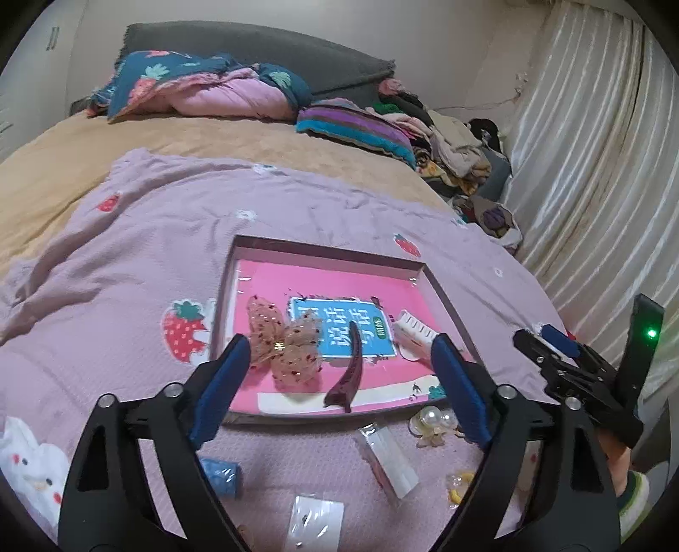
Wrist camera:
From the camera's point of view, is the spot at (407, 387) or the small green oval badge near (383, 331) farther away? small green oval badge near (383, 331)
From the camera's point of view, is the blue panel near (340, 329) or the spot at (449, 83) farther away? spot at (449, 83)
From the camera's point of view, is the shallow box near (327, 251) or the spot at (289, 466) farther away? shallow box near (327, 251)
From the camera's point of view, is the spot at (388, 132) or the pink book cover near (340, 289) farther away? spot at (388, 132)
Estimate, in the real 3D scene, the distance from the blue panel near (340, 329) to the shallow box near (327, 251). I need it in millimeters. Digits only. 118
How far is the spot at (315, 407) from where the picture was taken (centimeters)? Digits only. 21.9
